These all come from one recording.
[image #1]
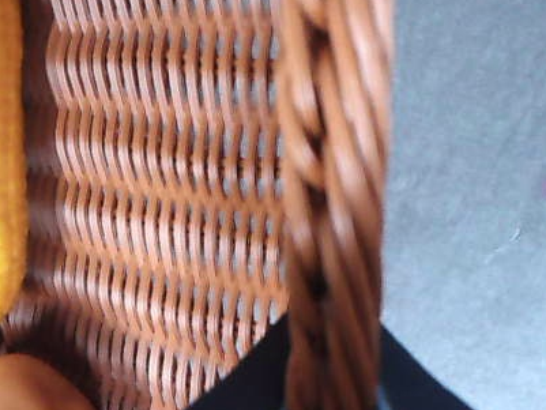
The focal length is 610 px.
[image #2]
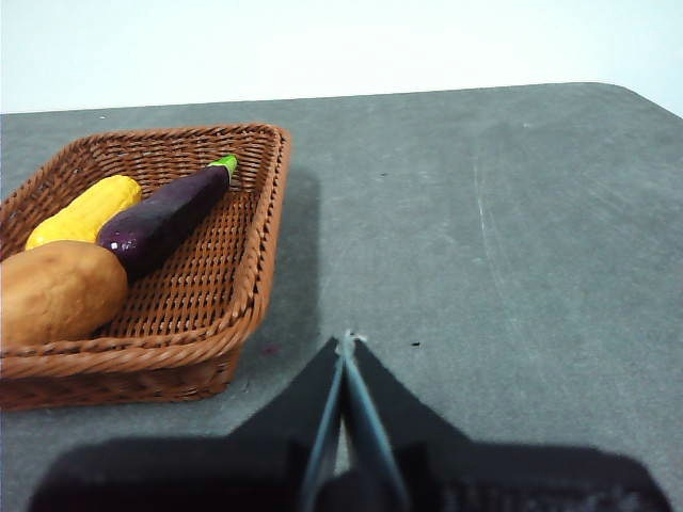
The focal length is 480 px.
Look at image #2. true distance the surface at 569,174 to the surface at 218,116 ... 18 in
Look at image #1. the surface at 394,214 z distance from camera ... 12 in
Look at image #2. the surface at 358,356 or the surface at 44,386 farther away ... The surface at 44,386
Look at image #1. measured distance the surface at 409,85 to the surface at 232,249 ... 6 in
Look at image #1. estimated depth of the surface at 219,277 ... 7 in
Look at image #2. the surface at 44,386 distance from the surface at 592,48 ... 29 in
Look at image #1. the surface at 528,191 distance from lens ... 11 in
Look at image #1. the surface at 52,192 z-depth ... 8 in
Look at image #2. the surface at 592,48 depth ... 26 in
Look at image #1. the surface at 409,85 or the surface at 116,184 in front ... The surface at 116,184
